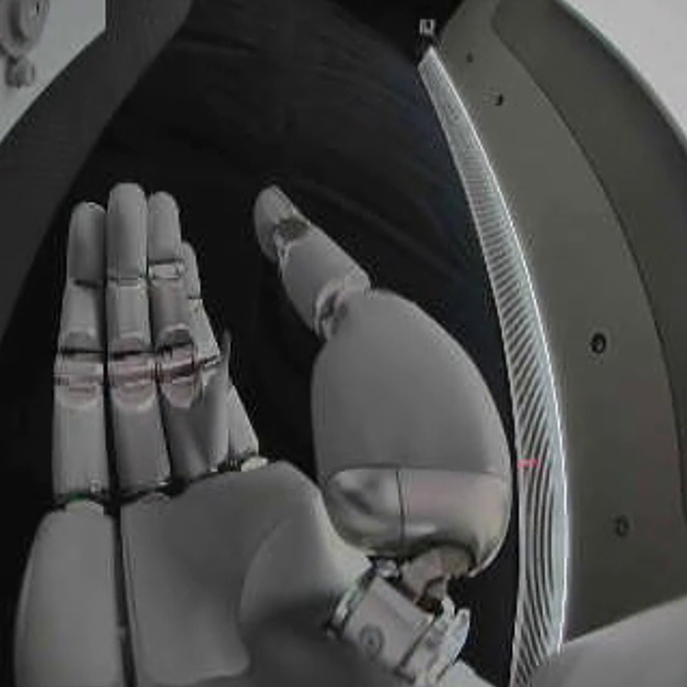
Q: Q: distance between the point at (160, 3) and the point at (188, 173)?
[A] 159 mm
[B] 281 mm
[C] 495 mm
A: [C]
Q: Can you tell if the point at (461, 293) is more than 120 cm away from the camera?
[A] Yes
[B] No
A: [A]
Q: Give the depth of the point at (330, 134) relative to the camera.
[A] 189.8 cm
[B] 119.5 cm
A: [B]
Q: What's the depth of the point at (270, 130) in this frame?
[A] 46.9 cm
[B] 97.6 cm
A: [B]
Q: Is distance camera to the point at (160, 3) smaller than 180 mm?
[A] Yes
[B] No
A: [B]
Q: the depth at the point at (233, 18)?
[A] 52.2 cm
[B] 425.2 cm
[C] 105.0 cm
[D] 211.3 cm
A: [C]
